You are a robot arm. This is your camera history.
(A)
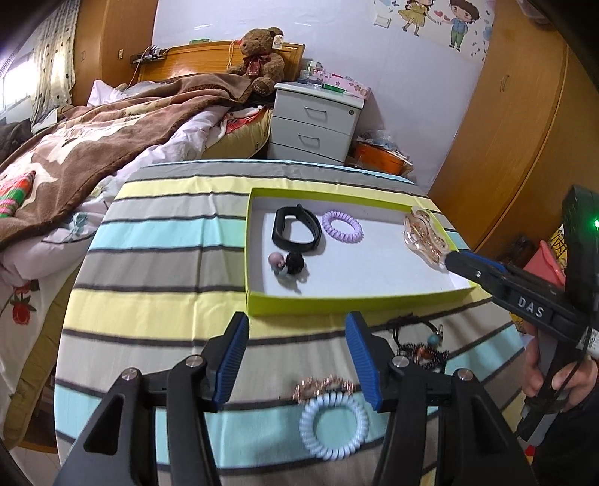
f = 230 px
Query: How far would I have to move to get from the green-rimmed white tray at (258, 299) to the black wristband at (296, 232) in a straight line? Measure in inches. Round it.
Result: approximately 5in
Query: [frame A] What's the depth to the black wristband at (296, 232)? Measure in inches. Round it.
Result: approximately 10in
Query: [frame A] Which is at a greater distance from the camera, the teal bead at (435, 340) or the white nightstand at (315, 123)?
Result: the white nightstand
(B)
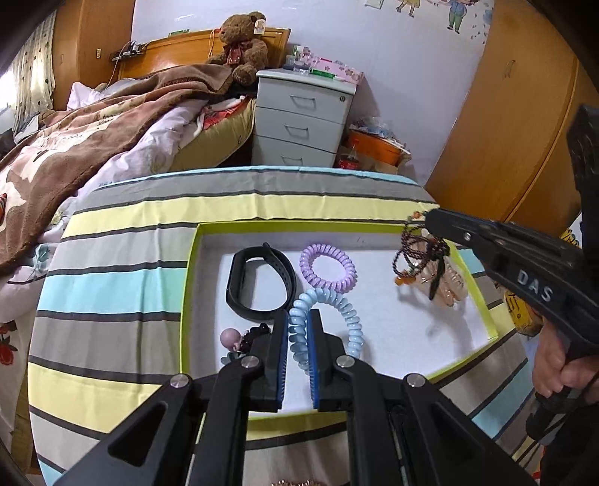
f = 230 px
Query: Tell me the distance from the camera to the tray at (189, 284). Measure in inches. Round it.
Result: approximately 6in
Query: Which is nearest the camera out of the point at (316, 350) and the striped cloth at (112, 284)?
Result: the point at (316, 350)
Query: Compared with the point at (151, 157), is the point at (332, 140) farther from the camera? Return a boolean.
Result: true
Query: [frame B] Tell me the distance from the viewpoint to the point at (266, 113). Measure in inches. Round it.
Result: approximately 32in
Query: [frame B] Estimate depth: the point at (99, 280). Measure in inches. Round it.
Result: approximately 6in
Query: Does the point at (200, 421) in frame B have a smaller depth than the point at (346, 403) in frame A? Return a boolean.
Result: true
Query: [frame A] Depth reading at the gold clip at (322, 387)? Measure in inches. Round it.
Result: approximately 6in
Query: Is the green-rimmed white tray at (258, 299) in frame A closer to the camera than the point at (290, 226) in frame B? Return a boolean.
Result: true
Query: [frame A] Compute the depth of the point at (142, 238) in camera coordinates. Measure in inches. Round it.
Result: approximately 9in
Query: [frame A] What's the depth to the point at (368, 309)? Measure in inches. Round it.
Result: approximately 8in
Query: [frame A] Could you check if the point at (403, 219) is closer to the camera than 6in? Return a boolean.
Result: false
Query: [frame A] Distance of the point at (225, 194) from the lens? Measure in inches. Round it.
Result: approximately 12in
